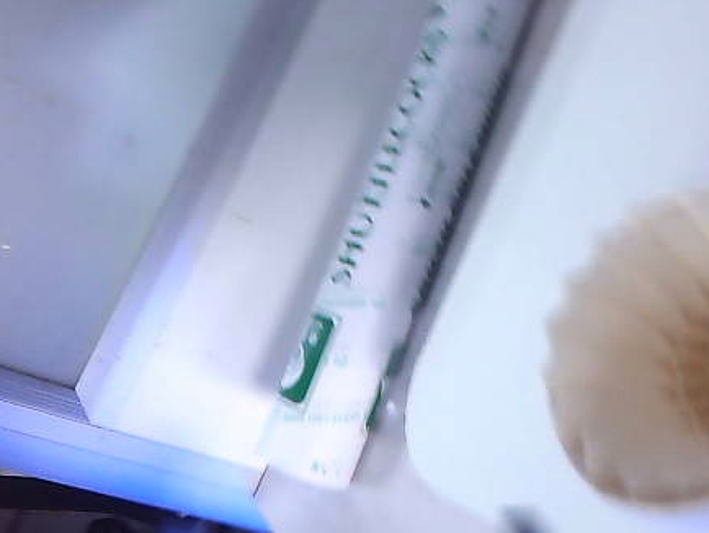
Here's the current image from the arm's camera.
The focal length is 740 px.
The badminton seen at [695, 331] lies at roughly 18.2 cm from the camera.
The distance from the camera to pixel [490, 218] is 39.3 cm.
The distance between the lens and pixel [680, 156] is 29.3 cm.
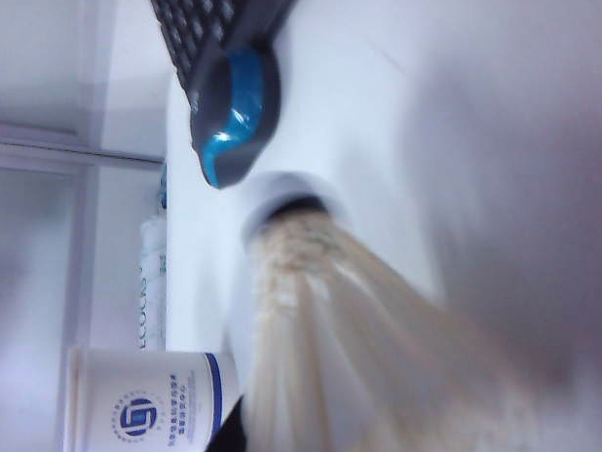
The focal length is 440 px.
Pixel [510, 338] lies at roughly 10.5 cm from the camera.
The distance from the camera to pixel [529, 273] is 10.1 cm.
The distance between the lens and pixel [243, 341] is 27.3 cm.
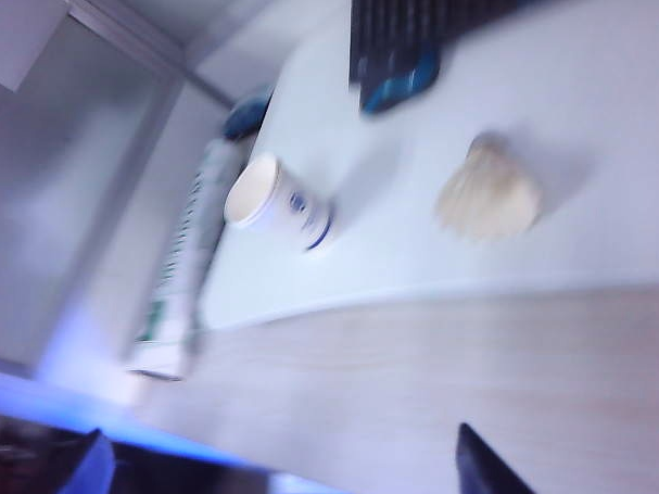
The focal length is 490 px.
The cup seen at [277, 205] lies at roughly 42.8 cm from the camera.
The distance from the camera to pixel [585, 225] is 30.2 cm.
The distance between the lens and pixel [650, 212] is 27.7 cm.
